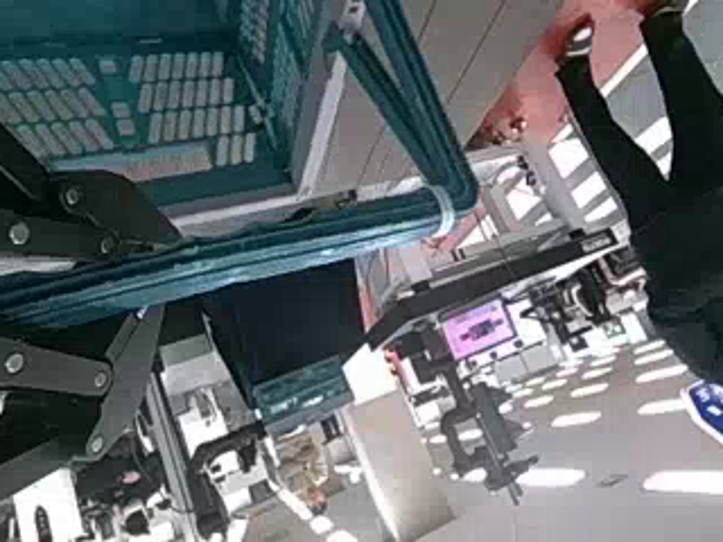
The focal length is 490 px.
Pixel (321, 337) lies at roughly 2.56 m from the camera.
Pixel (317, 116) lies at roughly 0.28 m from the camera.
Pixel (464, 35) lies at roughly 0.53 m from the camera.
